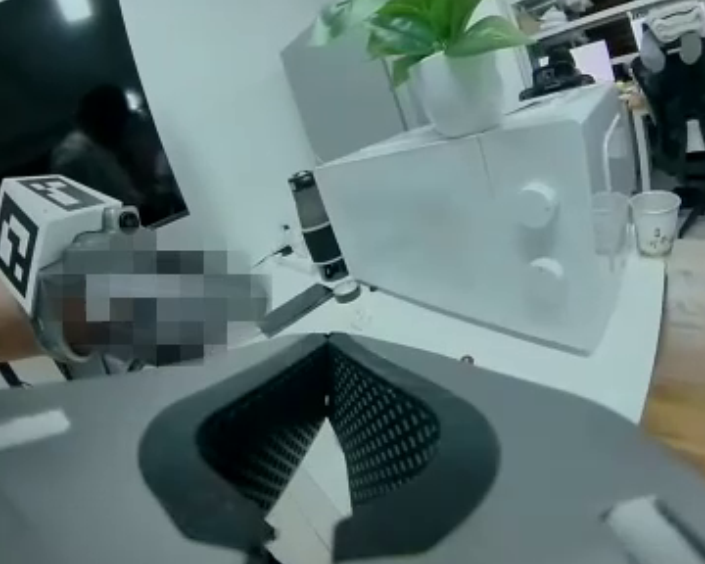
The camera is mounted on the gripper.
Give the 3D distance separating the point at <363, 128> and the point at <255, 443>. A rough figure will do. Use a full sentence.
The segment joining the point at <363, 128> and the point at <255, 443> has a length of 997 mm.

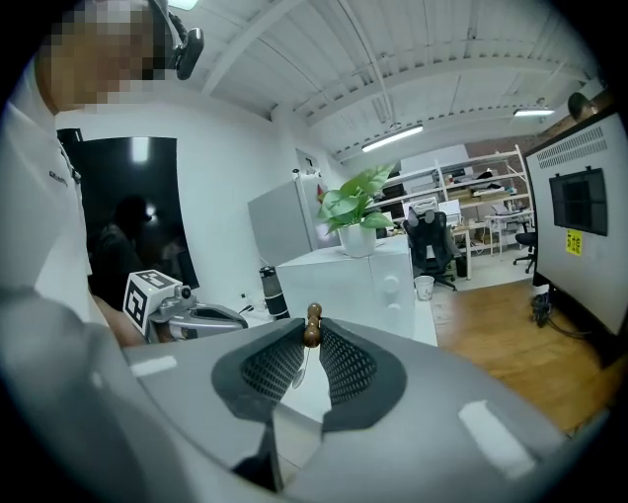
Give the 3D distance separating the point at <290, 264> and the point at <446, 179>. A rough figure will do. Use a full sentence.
The segment joining the point at <290, 264> and the point at <446, 179> has a length of 3506 mm.

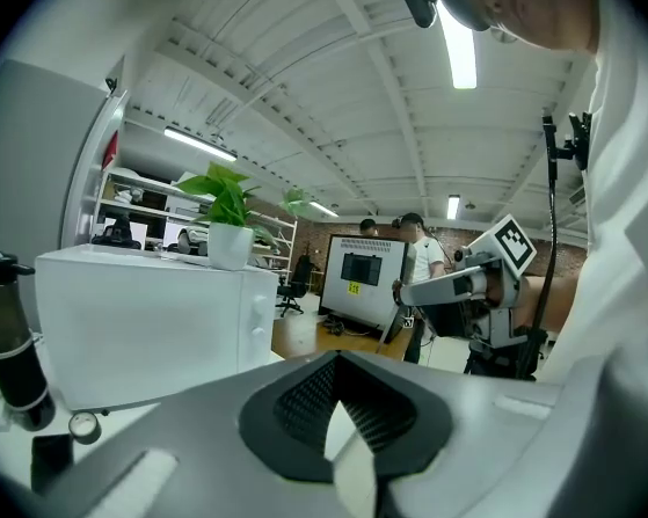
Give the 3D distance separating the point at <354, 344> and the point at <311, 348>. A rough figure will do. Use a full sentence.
The segment joining the point at <354, 344> and the point at <311, 348> has a length of 197 mm.

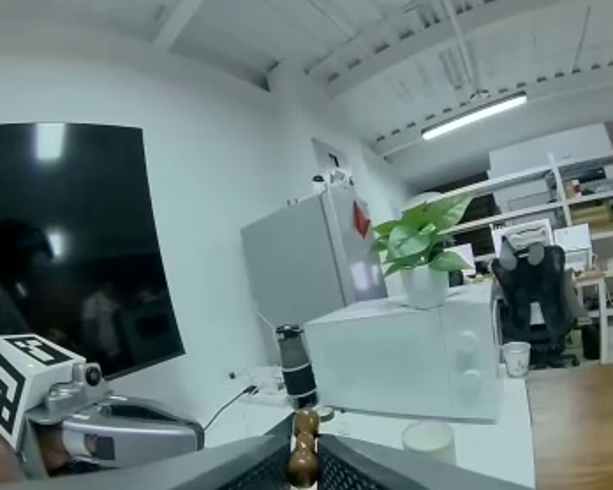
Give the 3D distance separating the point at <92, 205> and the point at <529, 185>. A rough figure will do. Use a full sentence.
The segment joining the point at <92, 205> and the point at <529, 185> has a length of 5207 mm.

